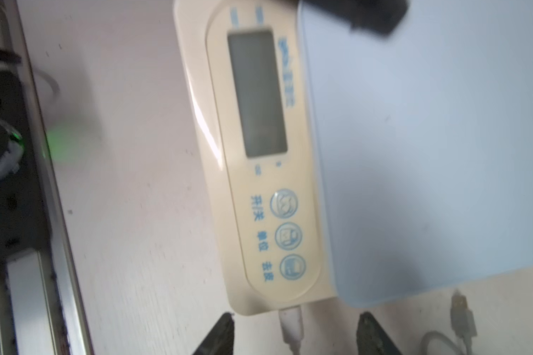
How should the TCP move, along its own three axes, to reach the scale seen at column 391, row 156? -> 4.1 cm right / 5.3 cm up / 3.6 cm forward
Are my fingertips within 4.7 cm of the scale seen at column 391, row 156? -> no
